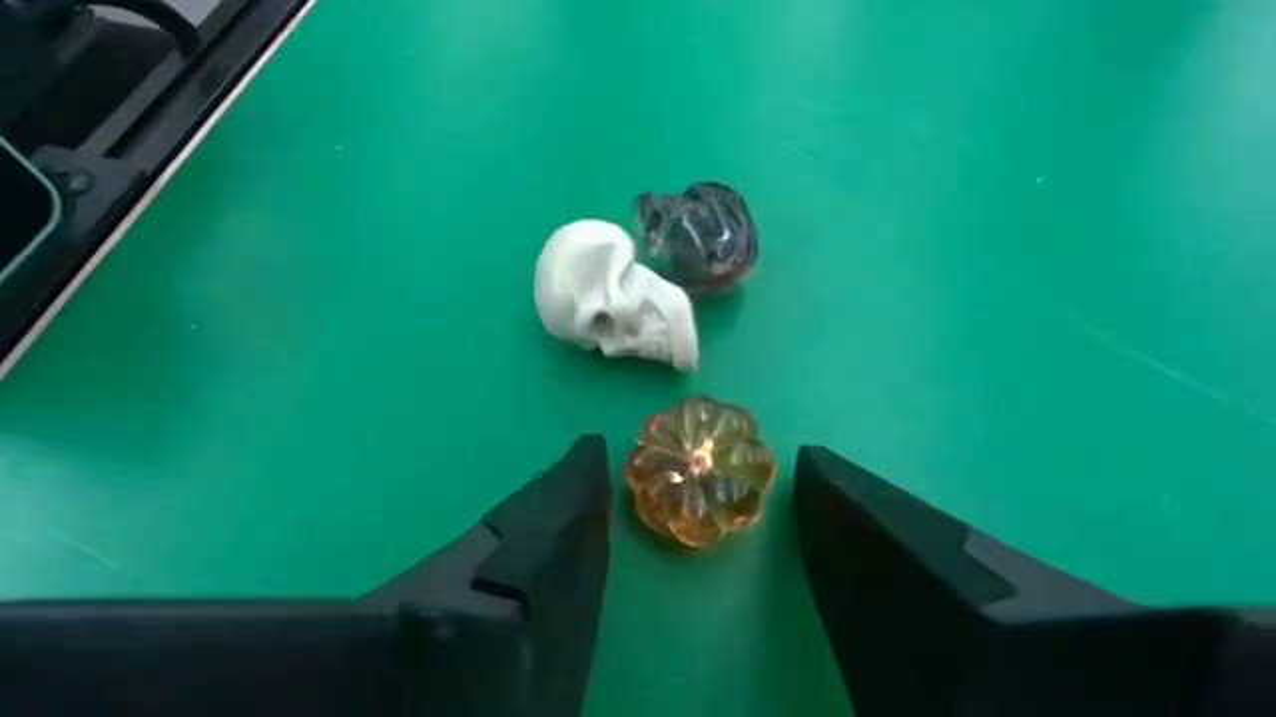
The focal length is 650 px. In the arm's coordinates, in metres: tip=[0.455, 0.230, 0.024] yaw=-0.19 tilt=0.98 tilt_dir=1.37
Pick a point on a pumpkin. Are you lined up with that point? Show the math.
Pumpkin: at (700, 473)
Spot straight below the gripper: (708, 471)
Gap right in the image: about -0.003 m
Gap up in the image: about -0.003 m
Image right, in the arm's axes = (cos(yaw), sin(yaw)) = (cos(-0.19), sin(-0.19)) = (0.982, -0.189)
Image up, in the arm's axes = (-sin(yaw), cos(yaw)) = (0.189, 0.982)
Move = gap right * image right + gap up * image up = -0.003 * (0.982, -0.189) + (-0.003) * (0.189, 0.982) = (-0.004, -0.002) m
New position = tip + move = (0.455, 0.230) + (-0.004, -0.002) = (0.451, 0.228) m
Length of the move = sqrt((-0.004)^2 + (-0.002)^2) = 0.004 m
Lined up (within 0.02 m)? 0.004 < 0.02, so yes
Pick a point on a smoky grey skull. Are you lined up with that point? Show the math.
Smoky grey skull: at (696, 228)
Spot straight below the gripper: (708, 471)
Gap right in the image: about -0.002 m
Gap up in the image: about 0.039 m
Image right, in the arm's axes = (cos(yaw), sin(yaw)) = (cos(-0.19), sin(-0.19)) = (0.982, -0.189)
Image up, in the arm's axes = (-sin(yaw), cos(yaw)) = (0.189, 0.982)
Move = gap right * image right + gap up * image up = -0.002 * (0.982, -0.189) + 0.039 * (0.189, 0.982) = (0.005, 0.039) m
New position = tip + move = (0.455, 0.230) + (0.005, 0.039) = (0.460, 0.269) m
Length of the move = sqrt(0.005^2 + 0.039^2) = 0.039 m
Lined up (within 0.02 m)? 0.039 >= 0.02, so no
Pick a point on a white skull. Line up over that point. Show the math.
White skull: at (607, 295)
Spot straight below the gripper: (708, 471)
Gap right in the image: about -0.018 m
Gap up in the image: about 0.026 m
Image right, in the arm's axes = (cos(yaw), sin(yaw)) = (cos(-0.19), sin(-0.19)) = (0.982, -0.189)
Image up, in the arm's axes = (-sin(yaw), cos(yaw)) = (0.189, 0.982)
Move = gap right * image right + gap up * image up = -0.018 * (0.982, -0.189) + 0.026 * (0.189, 0.982) = (-0.013, 0.029) m
New position = tip + move = (0.455, 0.230) + (-0.013, 0.029) = (0.442, 0.259) m
Length of the move = sqrt((-0.013)^2 + 0.029^2) = 0.032 m
Lined up before the move (within 0.02 m)? 0.032 >= 0.02, so no
